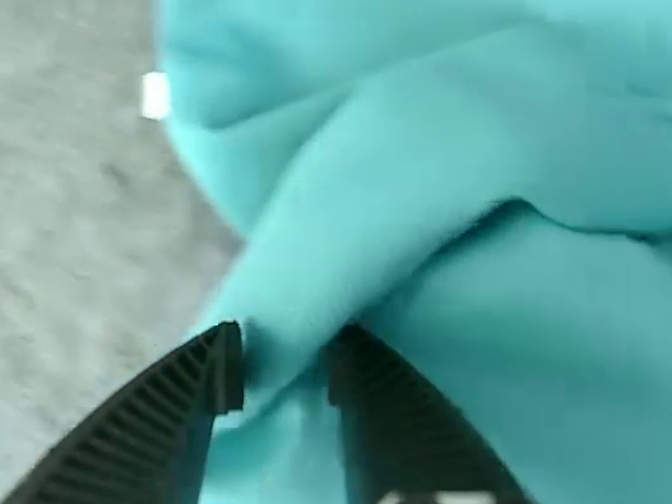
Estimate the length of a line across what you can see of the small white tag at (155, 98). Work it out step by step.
True size ≈ 1.5 cm
Opposite edges: (155, 72), (155, 120)
Size in the image = 120 - 72 = 48 px
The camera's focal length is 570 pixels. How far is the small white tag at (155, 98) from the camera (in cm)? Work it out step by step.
Depth = focal length · true size / size in the image = 570 · 1.5 / 48 = 17.8 cm
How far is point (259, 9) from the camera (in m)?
0.171
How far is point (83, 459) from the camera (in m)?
0.089
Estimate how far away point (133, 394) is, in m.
0.105
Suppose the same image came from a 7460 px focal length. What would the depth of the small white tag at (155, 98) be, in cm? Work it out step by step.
Depth = focal length · true size / size in the image = 7460 · 1.5 / 48 = 233.1 cm
